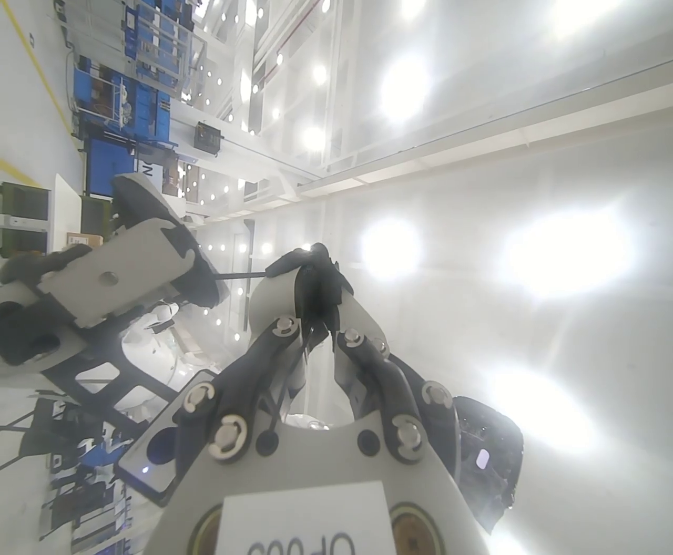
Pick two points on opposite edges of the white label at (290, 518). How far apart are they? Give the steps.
Actual span: about 3.4 cm
Edges: (221, 518), (389, 518)
Span in the image = 389 - 221 = 168 px
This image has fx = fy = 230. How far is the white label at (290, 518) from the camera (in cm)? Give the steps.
Distance from the camera = focal length * actual span / span in the image = 230 * 3.4 / 168 = 4.7 cm
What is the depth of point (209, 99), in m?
5.942
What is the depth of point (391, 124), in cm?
268.5
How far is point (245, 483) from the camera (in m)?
0.055
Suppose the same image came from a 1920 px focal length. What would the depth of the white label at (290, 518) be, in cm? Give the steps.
Distance from the camera = focal length * actual span / span in the image = 1920 * 3.4 / 168 = 38.9 cm
